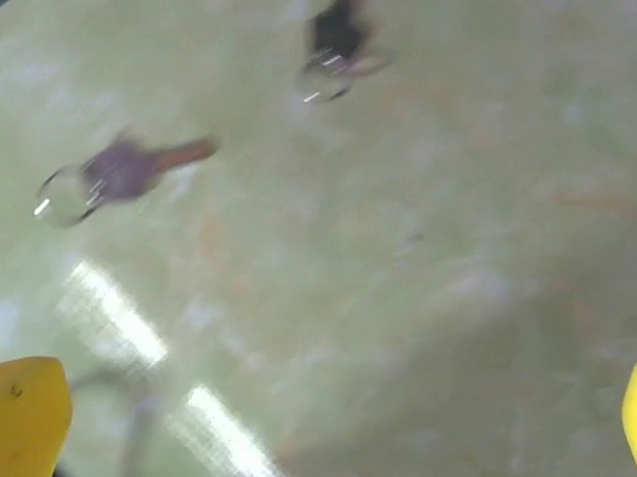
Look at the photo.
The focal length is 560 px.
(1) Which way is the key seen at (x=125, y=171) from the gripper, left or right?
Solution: left
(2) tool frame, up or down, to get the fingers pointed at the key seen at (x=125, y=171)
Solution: down
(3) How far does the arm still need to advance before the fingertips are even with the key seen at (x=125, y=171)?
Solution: 137 mm
